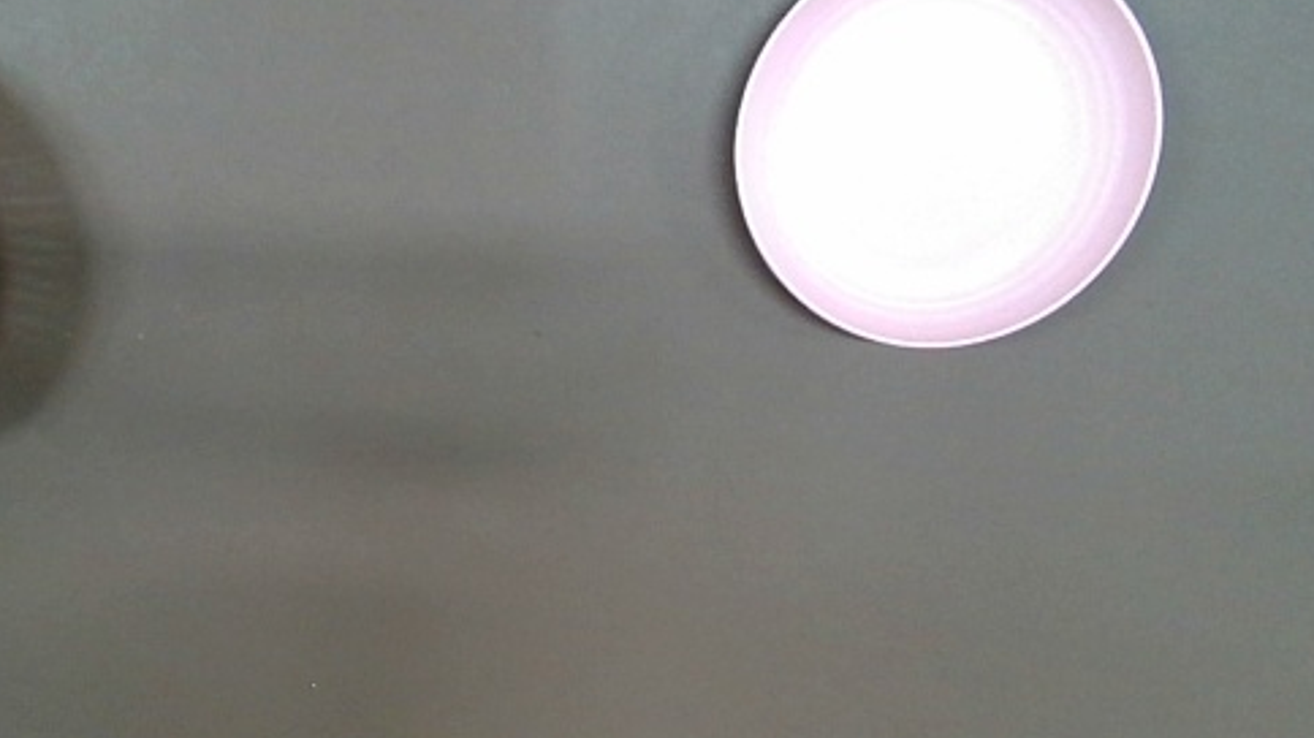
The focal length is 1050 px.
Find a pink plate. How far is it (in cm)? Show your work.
Pixel: (946, 147)
Opposite edges: (737, 138), (1160, 138)
Apparent size = 1160 - 737 = 423 px
True size: about 19.7 cm
Depth = focal length * true size / apparent size = 1050 * 19.7 / 423 = 48.9 cm
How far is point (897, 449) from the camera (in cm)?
56.4
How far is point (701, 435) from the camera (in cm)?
57.7
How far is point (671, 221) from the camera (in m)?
0.550
